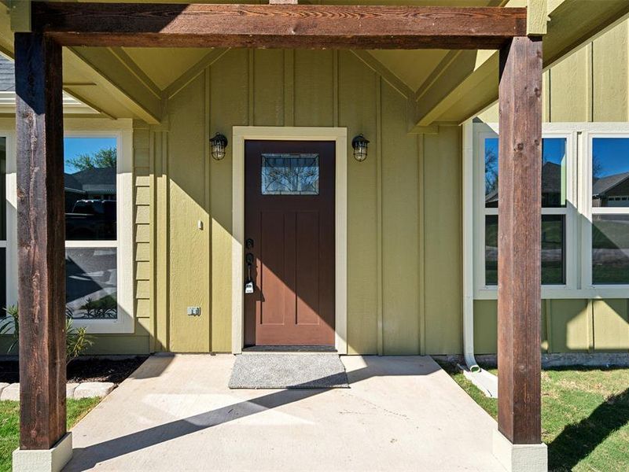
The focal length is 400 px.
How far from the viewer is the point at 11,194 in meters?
3.77

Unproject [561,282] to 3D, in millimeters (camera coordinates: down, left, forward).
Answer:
(463, -2441, 4026)

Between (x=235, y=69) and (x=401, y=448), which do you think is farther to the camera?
(x=235, y=69)

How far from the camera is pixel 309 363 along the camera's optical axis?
12.0 ft

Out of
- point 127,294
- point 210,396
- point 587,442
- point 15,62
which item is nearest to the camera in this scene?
point 15,62

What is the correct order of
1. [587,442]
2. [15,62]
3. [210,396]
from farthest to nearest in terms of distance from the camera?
[210,396]
[587,442]
[15,62]

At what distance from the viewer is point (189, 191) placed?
3.85m

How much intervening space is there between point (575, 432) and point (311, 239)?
2502 millimetres

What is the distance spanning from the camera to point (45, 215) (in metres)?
2.06

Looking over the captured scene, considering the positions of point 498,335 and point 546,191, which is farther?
point 546,191

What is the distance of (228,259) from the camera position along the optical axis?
3.86 m

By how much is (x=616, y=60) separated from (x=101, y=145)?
507cm

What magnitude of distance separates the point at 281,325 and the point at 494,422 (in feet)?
6.58

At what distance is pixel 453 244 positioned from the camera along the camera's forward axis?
400 centimetres

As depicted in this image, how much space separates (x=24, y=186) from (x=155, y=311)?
2063 millimetres

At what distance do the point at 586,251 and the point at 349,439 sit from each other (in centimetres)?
309

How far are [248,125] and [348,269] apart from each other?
1708 mm

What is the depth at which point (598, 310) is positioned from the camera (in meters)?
4.03

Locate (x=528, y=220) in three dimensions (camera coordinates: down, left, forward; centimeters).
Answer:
(-8, -113, 214)

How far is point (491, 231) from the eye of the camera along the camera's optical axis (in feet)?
13.2

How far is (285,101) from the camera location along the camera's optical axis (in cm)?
390

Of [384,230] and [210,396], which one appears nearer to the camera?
[210,396]

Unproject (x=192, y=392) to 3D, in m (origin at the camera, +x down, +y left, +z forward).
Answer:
(1.22, 0.96, 3.09)
